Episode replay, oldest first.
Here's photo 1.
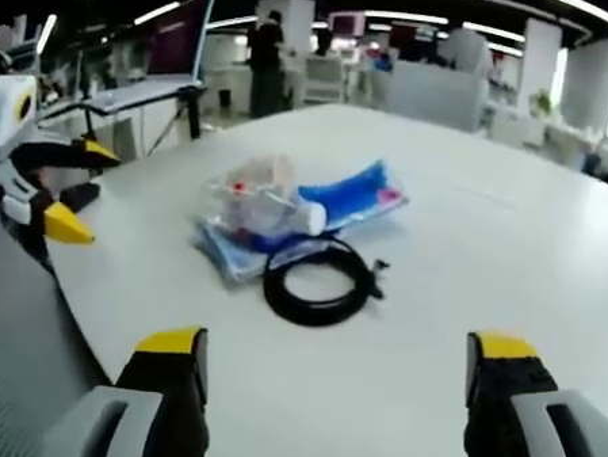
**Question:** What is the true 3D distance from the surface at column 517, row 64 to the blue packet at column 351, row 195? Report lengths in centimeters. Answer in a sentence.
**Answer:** The actual distance between the surface at column 517, row 64 and the blue packet at column 351, row 195 is close to 597.2 cm.

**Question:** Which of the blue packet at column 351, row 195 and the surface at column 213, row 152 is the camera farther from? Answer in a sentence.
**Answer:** Of the blue packet at column 351, row 195 and the surface at column 213, row 152, the camera is farther from the surface at column 213, row 152.

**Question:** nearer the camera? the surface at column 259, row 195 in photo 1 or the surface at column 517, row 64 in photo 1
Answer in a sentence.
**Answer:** In the depth comparison of the surface at column 259, row 195 in photo 1 and the surface at column 517, row 64 in photo 1, the closer one is the surface at column 259, row 195 in photo 1.

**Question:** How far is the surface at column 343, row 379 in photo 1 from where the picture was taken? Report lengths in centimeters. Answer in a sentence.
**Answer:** Seen from the camera, the surface at column 343, row 379 in photo 1 lies at a depth of 20.2 cm.

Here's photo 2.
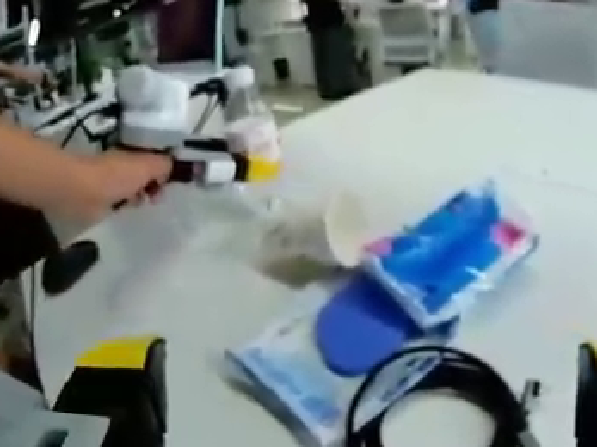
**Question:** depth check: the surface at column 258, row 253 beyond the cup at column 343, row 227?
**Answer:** yes

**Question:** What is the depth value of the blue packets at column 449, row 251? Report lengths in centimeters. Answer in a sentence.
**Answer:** The depth of the blue packets at column 449, row 251 is 27.7 cm.

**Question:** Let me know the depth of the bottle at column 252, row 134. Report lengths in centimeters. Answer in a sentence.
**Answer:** In camera coordinates, the bottle at column 252, row 134 has a depth of 39.8 cm.

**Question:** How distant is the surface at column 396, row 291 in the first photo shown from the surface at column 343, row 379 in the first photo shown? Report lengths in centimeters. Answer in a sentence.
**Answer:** distance from the surface at column 343, row 379 in the first photo shown to the surface at column 396, row 291 in the first photo shown is roughly 11.5 cm

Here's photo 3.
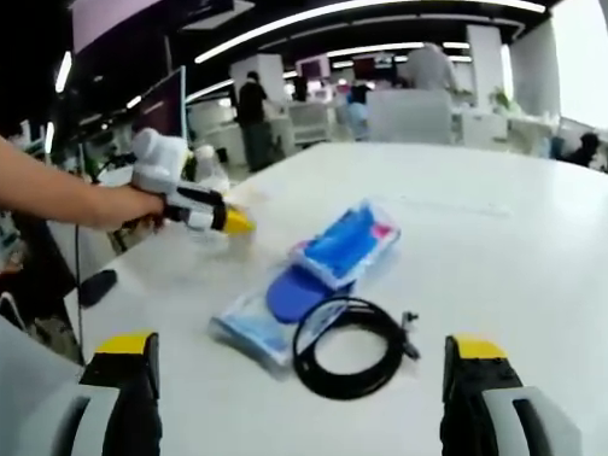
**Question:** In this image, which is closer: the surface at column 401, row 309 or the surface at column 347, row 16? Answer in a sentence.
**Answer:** Checking the surface at column 401, row 309 against the surface at column 347, row 16, the one with less depth is the surface at column 401, row 309.

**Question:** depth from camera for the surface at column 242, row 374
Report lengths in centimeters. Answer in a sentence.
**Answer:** The camera depth at the surface at column 242, row 374 is 21.9 cm.

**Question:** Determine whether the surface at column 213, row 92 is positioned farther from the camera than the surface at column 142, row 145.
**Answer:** yes

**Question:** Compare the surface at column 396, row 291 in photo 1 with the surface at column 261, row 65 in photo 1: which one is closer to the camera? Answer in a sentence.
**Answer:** Comparing the surface at column 396, row 291 in photo 1 with the surface at column 261, row 65 in photo 1, the nearer to the camera is the surface at column 396, row 291 in photo 1.

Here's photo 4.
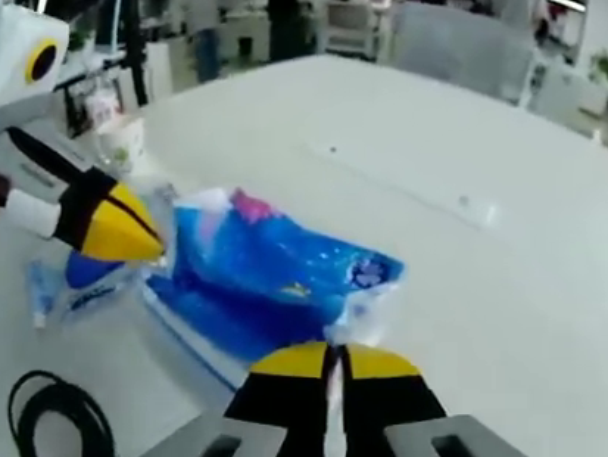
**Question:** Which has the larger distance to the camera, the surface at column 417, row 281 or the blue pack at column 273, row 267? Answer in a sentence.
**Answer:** Out of the surface at column 417, row 281 and the blue pack at column 273, row 267, the one further from the camera is the surface at column 417, row 281.

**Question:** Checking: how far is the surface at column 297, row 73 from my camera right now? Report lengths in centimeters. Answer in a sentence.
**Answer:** The camera depth at the surface at column 297, row 73 is 80.3 cm.

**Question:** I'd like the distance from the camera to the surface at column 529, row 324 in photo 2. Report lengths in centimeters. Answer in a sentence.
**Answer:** Relative to the camera, the surface at column 529, row 324 in photo 2 sits at a depth of 23.6 cm.

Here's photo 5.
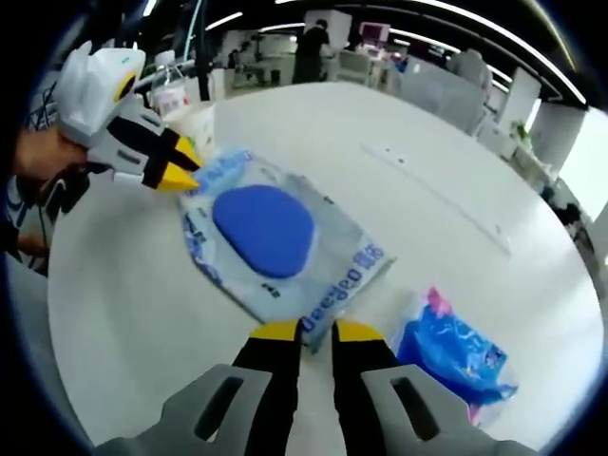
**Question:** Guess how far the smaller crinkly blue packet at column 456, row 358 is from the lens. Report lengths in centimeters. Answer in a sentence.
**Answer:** From where the picture was taken, the smaller crinkly blue packet at column 456, row 358 is about 9.6 cm away.

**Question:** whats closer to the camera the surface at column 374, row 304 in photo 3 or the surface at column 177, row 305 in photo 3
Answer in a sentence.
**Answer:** The surface at column 374, row 304 in photo 3 and the surface at column 177, row 305 in photo 3 differ in depth, and the closer of them is the surface at column 374, row 304 in photo 3.

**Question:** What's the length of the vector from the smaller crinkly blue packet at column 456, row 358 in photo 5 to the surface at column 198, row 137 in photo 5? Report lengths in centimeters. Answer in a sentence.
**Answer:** The segment joining the smaller crinkly blue packet at column 456, row 358 in photo 5 and the surface at column 198, row 137 in photo 5 has a length of 33.5 cm.

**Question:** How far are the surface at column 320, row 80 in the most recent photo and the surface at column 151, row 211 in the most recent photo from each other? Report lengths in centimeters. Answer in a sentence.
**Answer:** Measured point to point, the surface at column 320, row 80 in the most recent photo and the surface at column 151, row 211 in the most recent photo are 355.4 cm apart.

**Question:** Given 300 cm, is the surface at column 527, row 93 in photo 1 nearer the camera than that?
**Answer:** no

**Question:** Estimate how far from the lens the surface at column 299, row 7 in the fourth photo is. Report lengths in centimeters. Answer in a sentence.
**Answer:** The surface at column 299, row 7 in the fourth photo lies at roughly 286.3 cm from the camera.

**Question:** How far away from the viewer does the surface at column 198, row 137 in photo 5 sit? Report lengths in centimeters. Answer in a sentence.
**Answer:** The distance from the camera to the surface at column 198, row 137 in photo 5 is 19.8 cm.

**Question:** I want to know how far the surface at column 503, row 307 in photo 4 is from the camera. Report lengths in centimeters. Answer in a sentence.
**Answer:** The z-distance from the camera to the surface at column 503, row 307 in photo 4 is 23.5 cm.

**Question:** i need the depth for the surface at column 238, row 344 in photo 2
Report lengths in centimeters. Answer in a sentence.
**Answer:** Relative to the camera, the surface at column 238, row 344 in photo 2 sits at a depth of 29.0 cm.

